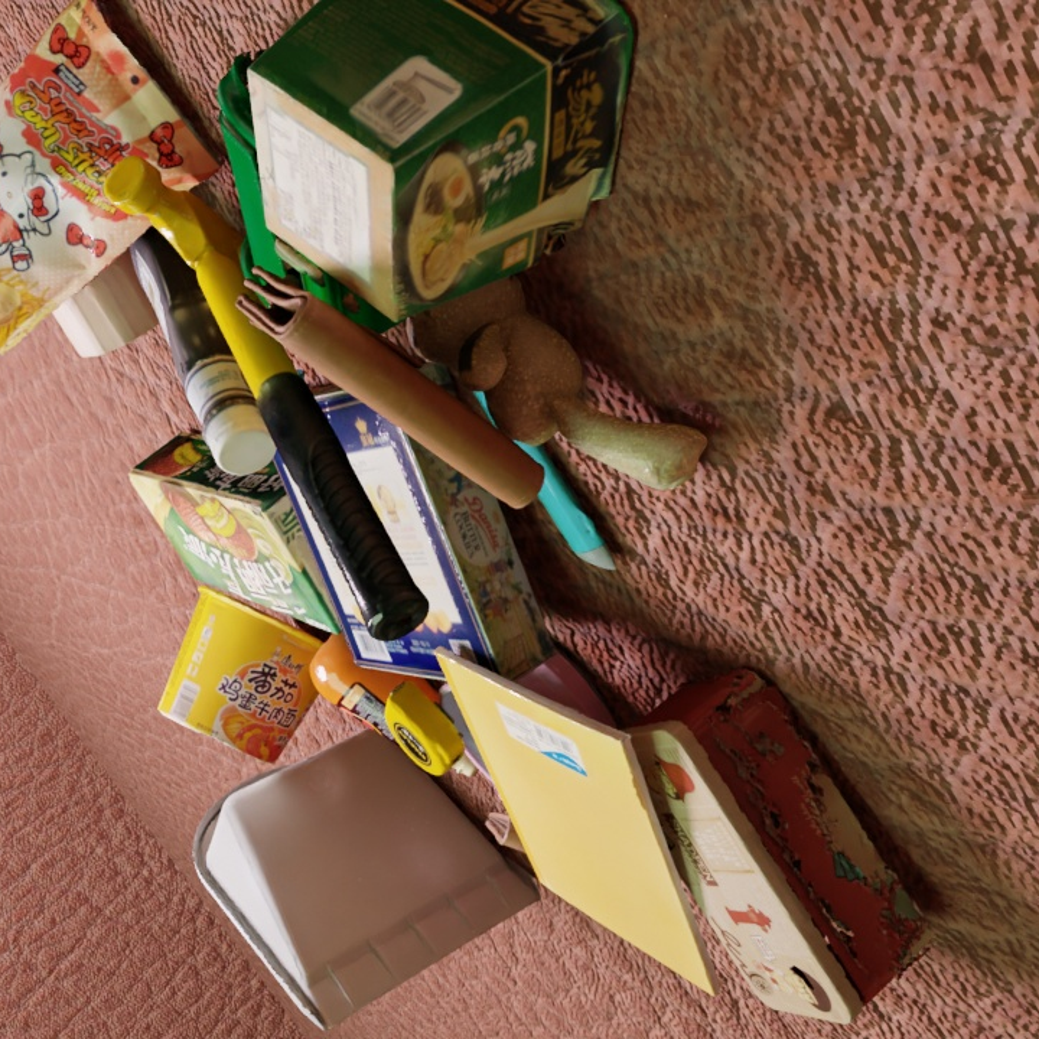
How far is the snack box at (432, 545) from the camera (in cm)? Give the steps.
Edges: (335, 388), (440, 678)
Real size ≈ 18.4 cm
Size in the image = √((440 - 335)² + (678 - 388)²) = 308 px
Focal length ≈ 1320 px
Distance = focal length · real size / size in the image = 1320 · 18.4 / 308 = 78.9 cm
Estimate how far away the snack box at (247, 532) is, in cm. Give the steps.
Edges: (189, 432), (318, 628)
Real size ≈ 17.6 cm
Size in the image = √((318 - 189)² + (628 - 432)²) = 235 px
Distance = focal length · real size / size in the image = 1320 · 17.6 / 235 = 98.9 cm
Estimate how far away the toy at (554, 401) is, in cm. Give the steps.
Edges: (448, 301), (676, 488)
Real size ≈ 13.3 cm
Size in the image = √((676 - 448)² + (488 - 301)²) = 295 px
Distance = focal length · real size / size in the image = 1320 · 13.3 / 295 = 59.5 cm
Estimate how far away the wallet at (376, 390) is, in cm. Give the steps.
Edges: (244, 283), (539, 489)
Real size ≈ 15.7 cm
Size in the image = √((539 - 244)² + (489 - 283)²) = 360 px
Distance = focal length · real size / size in the image = 1320 · 15.7 / 360 = 57.6 cm
